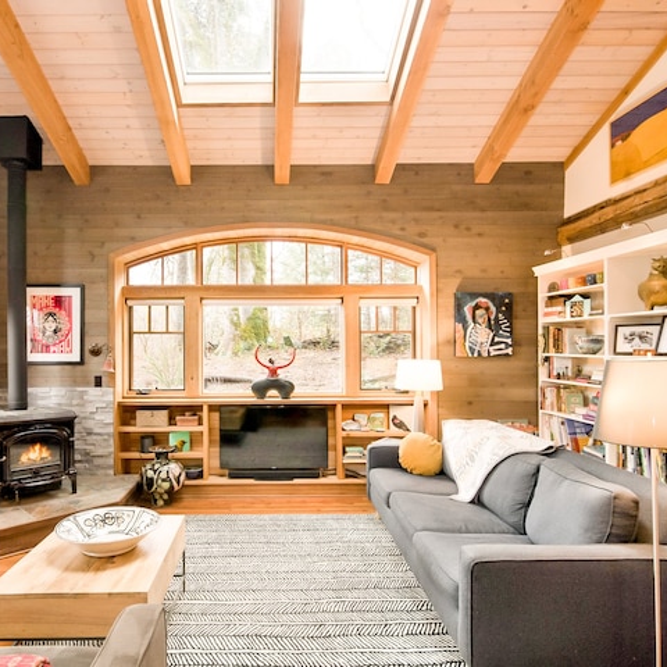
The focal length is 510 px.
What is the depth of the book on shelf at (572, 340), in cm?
437.1
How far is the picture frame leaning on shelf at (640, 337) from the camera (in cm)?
352.1
